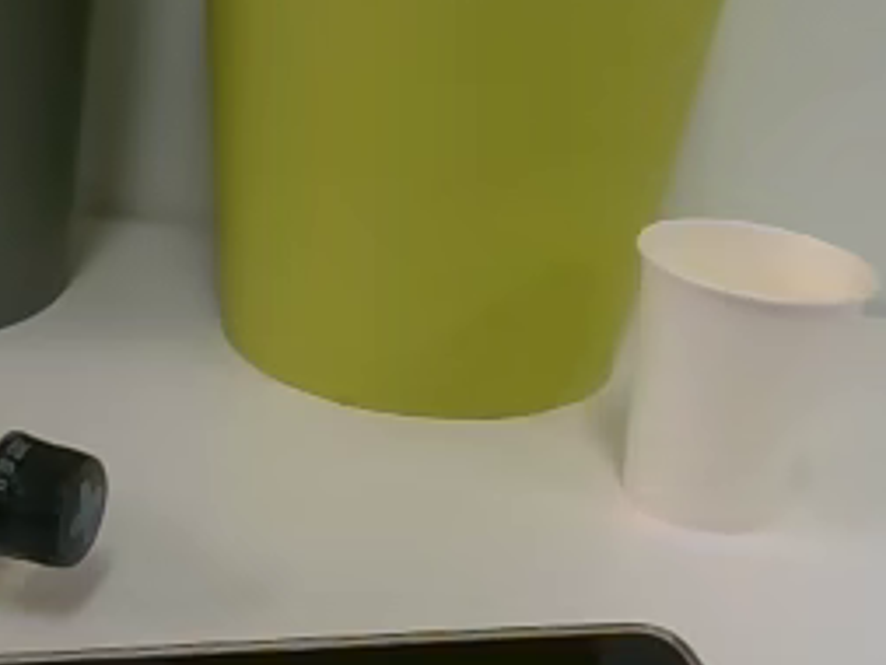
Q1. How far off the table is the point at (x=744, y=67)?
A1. around 10.1 cm

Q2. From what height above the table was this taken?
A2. around 21.1 cm

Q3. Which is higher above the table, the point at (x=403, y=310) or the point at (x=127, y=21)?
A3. the point at (x=127, y=21)

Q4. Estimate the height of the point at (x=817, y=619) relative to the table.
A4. around 0.0 cm

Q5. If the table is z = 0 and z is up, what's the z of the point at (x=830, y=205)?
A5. around 4.6 cm

